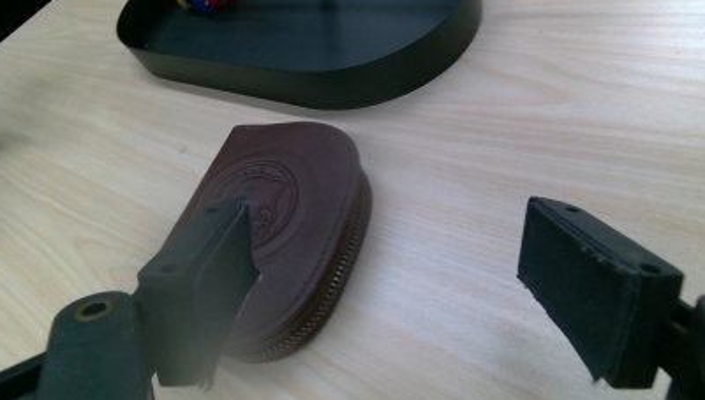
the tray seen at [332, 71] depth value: 0.196 meters.
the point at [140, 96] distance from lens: 0.294 meters.
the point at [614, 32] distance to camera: 0.194 meters.
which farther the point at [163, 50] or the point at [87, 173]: The point at [163, 50].
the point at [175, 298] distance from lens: 0.066 meters.
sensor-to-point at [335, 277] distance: 0.151 meters.
